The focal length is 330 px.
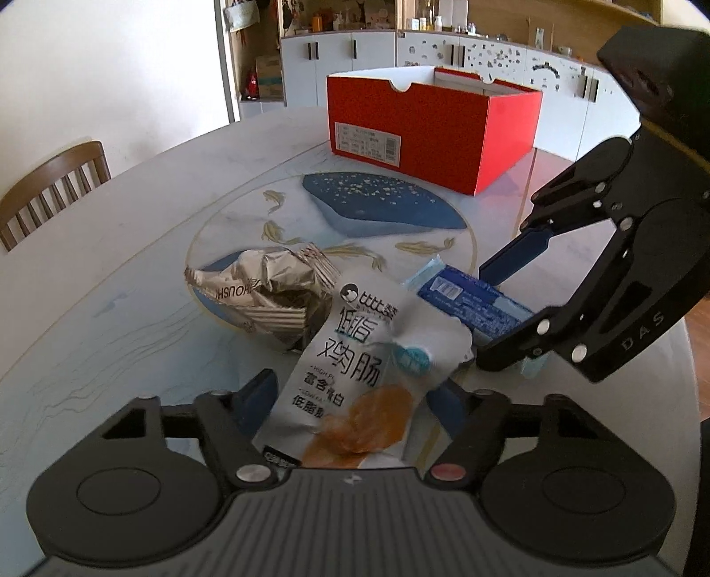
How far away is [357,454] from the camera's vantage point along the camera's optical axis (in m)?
0.130

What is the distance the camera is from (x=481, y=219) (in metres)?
0.291

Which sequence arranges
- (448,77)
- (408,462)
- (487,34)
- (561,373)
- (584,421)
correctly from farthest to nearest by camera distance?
(487,34) → (448,77) → (561,373) → (408,462) → (584,421)

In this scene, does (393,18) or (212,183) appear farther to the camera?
(393,18)

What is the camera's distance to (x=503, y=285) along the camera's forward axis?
0.738 feet

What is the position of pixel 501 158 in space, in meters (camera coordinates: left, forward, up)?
(-0.176, 0.339, 0.161)

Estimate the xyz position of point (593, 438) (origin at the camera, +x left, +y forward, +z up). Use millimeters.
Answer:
(-63, 63, -37)

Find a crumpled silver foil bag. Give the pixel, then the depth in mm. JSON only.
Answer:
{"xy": [266, 297], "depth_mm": 161}

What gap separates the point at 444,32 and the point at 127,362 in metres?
2.223

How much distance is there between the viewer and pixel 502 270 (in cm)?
20.6

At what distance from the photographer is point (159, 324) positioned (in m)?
0.205

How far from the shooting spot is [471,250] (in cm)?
25.7

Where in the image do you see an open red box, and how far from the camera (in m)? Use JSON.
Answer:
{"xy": [430, 132], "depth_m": 0.312}

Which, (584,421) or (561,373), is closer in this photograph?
(584,421)

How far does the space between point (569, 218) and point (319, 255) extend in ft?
0.500

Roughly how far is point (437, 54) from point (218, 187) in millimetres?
1974

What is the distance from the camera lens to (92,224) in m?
0.325

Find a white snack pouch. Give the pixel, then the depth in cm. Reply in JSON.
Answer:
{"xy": [355, 373], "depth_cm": 14.1}

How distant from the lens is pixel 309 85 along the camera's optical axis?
86.61 inches

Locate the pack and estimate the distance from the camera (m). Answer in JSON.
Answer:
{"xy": [475, 302], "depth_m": 0.187}

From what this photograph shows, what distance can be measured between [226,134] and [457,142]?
44.3 cm
